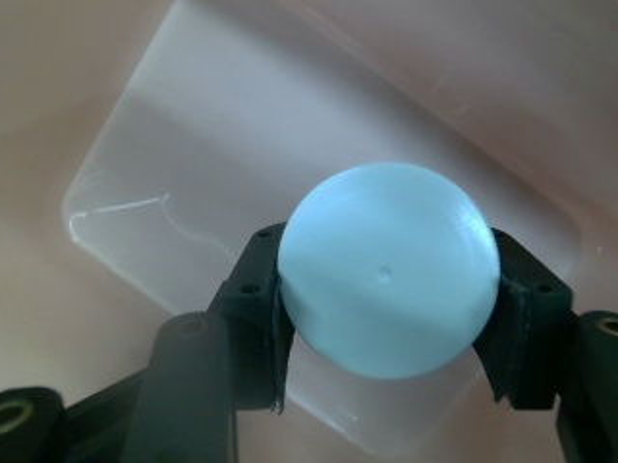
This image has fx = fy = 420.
Query: I need to know: is the spot at pixel x=8, y=132 over 0.36 m from the camera? (yes/no)
Result: no
Query: Between the spot at pixel x=302, y=292 and the spot at pixel x=82, y=170, how much farther out is the latter? Use a full sentence.
Result: The difference in camera distance, the spot at pixel x=82, y=170 minus the spot at pixel x=302, y=292, is 0.118 m.
Query: How far does the spot at pixel x=194, y=361 lie from the point of view of this shot? Use a full sentence.
Result: In camera coordinates, the spot at pixel x=194, y=361 has a depth of 0.063 m.
